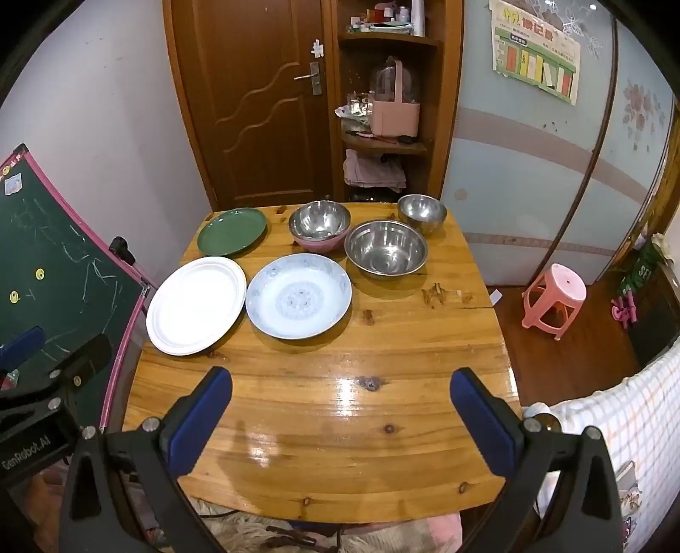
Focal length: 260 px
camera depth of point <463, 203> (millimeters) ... 898
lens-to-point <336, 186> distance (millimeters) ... 1516
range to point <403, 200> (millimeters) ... 544
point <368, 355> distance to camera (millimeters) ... 383
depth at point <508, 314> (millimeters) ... 1186
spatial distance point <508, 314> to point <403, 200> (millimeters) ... 1046
